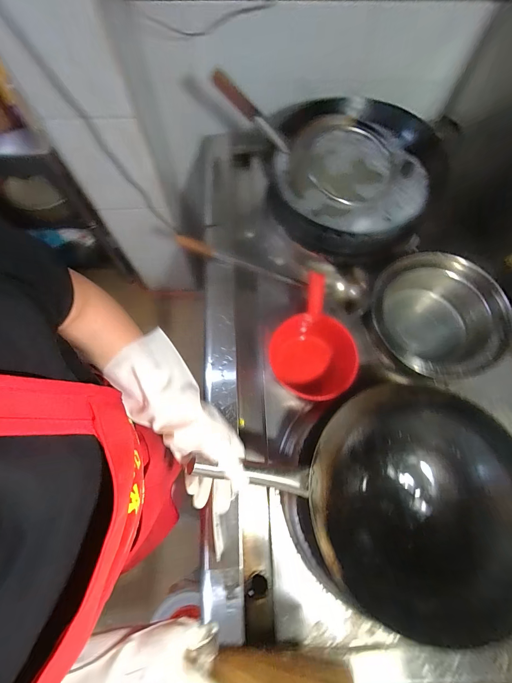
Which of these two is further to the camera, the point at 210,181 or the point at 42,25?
the point at 210,181

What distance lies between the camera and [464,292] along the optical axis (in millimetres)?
691

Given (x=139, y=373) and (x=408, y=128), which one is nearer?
(x=139, y=373)

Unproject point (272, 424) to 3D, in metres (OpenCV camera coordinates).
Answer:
(0.036, 0.187, 0.663)

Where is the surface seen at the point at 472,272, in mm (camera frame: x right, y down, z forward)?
(495, -158, 672)

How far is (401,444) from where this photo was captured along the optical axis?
58.3 centimetres

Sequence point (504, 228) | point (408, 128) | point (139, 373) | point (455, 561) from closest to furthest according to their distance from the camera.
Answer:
point (139, 373)
point (455, 561)
point (408, 128)
point (504, 228)

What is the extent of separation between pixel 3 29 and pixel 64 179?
390 mm

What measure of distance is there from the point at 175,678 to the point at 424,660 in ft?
1.37

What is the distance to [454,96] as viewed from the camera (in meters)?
0.85

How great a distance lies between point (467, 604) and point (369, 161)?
89.0 cm

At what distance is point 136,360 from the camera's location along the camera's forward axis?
1.239 feet

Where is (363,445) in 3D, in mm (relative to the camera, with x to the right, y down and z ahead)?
(211, 203, 577)

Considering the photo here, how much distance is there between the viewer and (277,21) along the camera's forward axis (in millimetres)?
731

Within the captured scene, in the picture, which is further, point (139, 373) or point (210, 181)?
point (210, 181)

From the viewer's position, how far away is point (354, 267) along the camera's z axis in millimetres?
749

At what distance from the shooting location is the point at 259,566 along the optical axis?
583 mm

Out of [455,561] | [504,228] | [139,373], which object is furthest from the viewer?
[504,228]

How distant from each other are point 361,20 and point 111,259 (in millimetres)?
1240

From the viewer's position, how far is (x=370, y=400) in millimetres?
559

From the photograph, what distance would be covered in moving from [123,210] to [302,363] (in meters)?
0.82

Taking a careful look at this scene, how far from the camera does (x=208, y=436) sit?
0.39m

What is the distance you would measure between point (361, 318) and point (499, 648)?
614 millimetres
